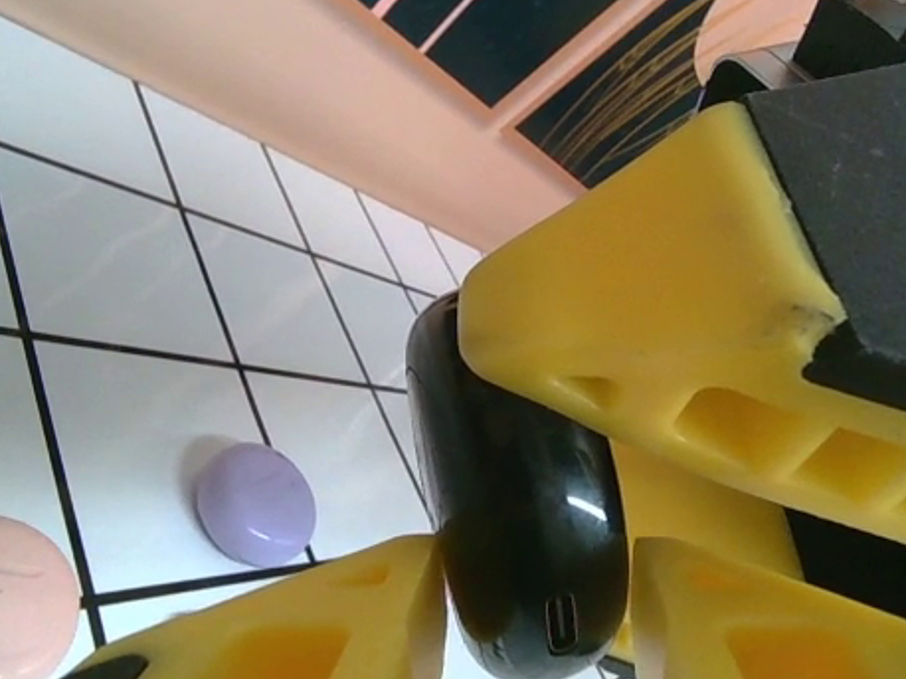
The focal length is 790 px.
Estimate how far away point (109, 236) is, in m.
0.347
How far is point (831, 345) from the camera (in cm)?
6.7
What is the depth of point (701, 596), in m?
0.074
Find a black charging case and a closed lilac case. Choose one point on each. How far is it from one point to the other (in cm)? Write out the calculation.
Black charging case: pixel (523, 521), depth ≈ 8.0 cm
Closed lilac case: pixel (256, 501), depth ≈ 29.3 cm
Difference across the image ≈ 11.6 cm
Depth difference = 29.3 - 8.0 = 21.3 cm
Straight-line distance = √(difference across the image² + depth difference²) = √(11.6² + 21.3²) = 24.3 cm
